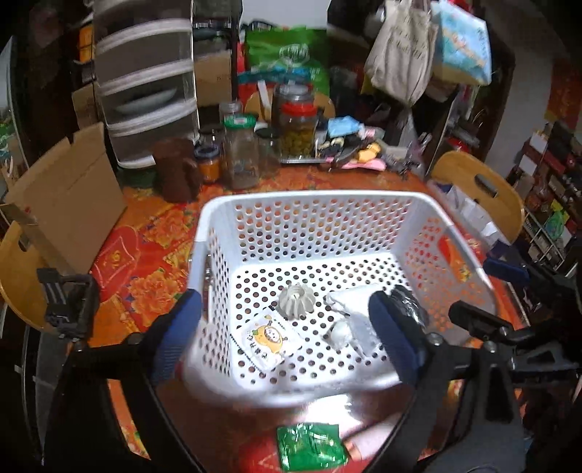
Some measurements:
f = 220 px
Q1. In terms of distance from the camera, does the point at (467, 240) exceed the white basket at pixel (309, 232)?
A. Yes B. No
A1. A

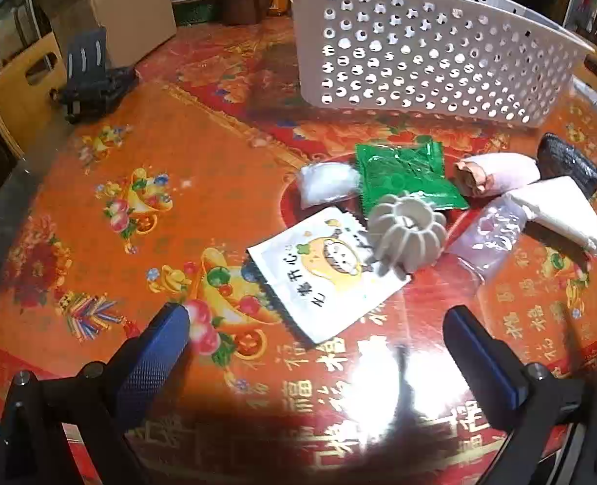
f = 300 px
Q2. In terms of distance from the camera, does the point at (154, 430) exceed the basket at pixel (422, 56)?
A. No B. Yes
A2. A

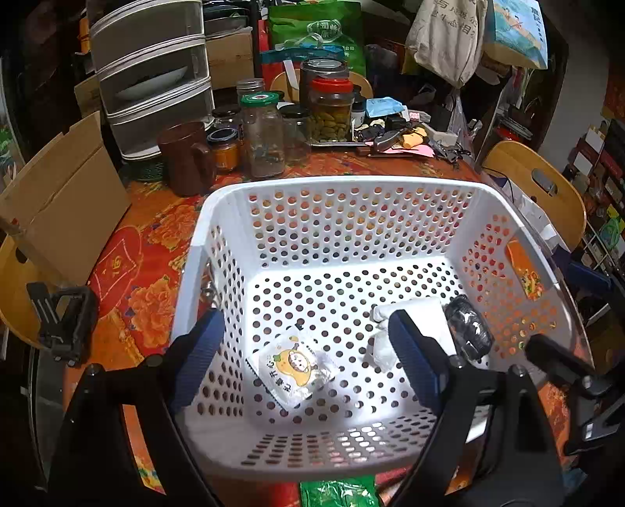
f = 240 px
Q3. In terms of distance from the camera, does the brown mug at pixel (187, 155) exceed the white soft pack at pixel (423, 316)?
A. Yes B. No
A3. A

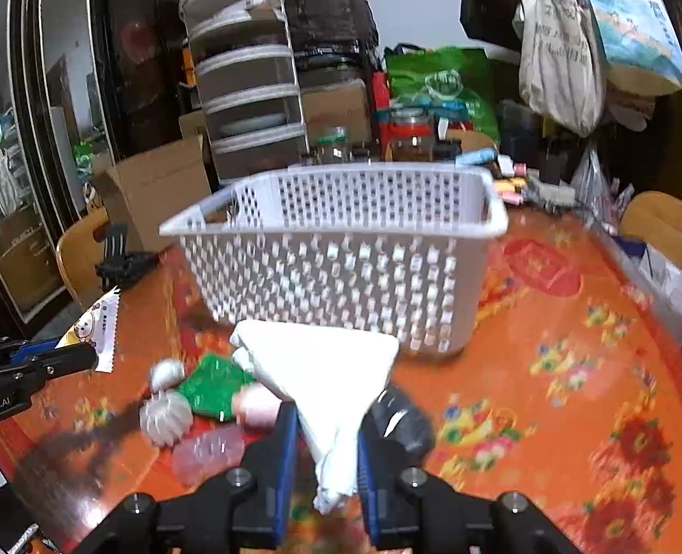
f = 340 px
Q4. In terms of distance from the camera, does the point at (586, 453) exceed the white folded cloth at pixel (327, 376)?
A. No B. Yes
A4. B

